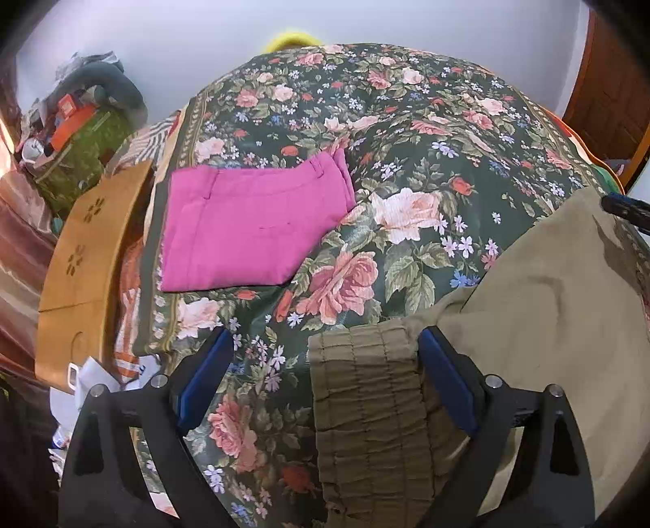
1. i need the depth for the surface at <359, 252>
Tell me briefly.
The range from the camera to the surface at <359, 252> is 17.4 centimeters.
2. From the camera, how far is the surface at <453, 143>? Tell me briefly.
The surface at <453, 143> is at a depth of 20.6 centimeters.
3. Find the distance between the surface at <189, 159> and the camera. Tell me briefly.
The camera sees the surface at <189, 159> at a depth of 33.1 centimeters.
